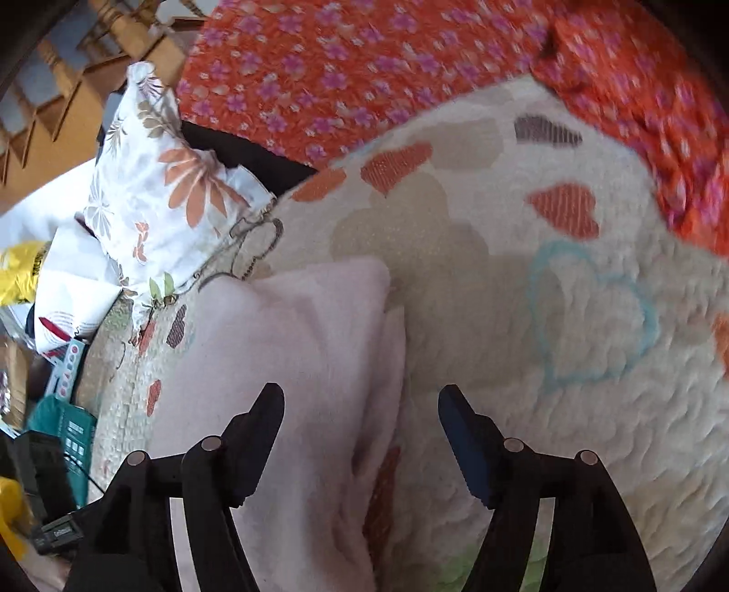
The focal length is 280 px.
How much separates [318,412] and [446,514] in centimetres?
9.5

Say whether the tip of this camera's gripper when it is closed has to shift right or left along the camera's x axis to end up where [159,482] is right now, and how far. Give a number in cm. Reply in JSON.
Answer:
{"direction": "left", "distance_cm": 6.0}

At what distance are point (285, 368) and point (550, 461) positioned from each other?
169mm

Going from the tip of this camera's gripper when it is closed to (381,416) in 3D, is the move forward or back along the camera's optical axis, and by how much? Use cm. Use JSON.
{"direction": "forward", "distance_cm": 3.3}

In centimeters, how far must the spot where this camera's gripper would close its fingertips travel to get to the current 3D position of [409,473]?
5.5

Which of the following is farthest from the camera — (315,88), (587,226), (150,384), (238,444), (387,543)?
(150,384)

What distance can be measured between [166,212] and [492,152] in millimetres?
456

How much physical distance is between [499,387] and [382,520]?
9.5 centimetres

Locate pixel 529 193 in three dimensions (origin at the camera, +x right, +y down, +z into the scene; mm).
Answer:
(130, -92, 173)

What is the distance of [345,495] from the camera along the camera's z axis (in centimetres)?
14.0

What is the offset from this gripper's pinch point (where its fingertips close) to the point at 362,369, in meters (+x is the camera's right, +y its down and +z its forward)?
(0.000, -0.003, 0.038)

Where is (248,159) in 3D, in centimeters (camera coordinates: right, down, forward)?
(-18.5, -25.4, 38.5)

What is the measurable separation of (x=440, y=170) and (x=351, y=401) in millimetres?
214

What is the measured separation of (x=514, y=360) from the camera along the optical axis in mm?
132

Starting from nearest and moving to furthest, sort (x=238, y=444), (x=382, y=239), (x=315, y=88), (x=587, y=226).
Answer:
(x=238, y=444) < (x=587, y=226) < (x=382, y=239) < (x=315, y=88)

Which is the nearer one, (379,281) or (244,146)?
(379,281)

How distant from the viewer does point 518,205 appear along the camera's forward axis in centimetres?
17.3

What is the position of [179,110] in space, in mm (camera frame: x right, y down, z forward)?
(-297, -333, 296)

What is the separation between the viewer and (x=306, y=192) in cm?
35.0

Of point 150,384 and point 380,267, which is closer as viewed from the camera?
point 380,267

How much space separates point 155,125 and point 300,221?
31.6 cm

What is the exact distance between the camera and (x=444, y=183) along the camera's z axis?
21.8cm

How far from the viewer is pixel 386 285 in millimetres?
191

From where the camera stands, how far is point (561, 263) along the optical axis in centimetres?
14.0

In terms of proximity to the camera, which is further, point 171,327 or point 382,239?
point 171,327

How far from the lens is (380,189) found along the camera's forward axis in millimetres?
261

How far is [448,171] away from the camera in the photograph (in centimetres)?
22.4
